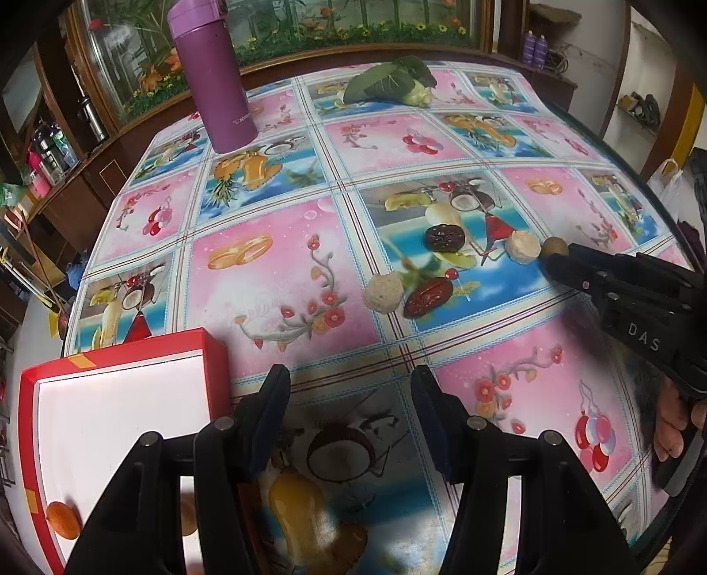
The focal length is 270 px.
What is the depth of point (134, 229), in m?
0.225
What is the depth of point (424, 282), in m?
0.150
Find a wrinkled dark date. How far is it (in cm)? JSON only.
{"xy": [433, 292], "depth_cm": 14.5}
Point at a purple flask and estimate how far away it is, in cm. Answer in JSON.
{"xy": [224, 114], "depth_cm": 24.1}
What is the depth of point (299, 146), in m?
0.265
